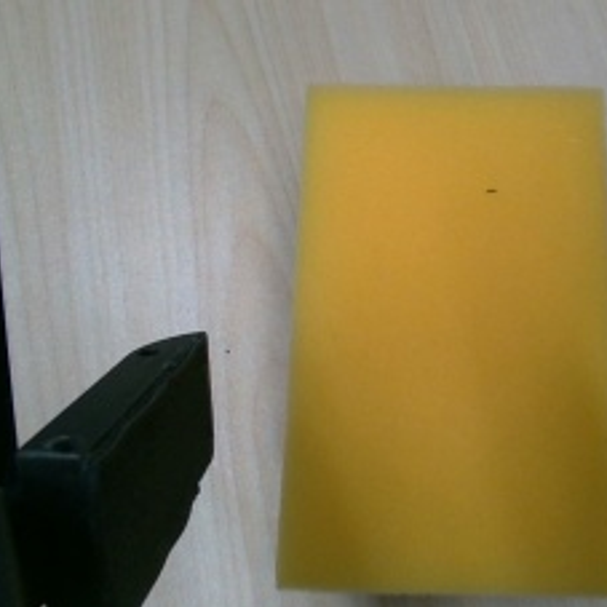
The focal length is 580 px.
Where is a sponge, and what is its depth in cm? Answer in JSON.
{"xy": [455, 493], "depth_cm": 11.4}
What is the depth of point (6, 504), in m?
0.063
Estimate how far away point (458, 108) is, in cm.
13.4
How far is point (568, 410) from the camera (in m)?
0.117
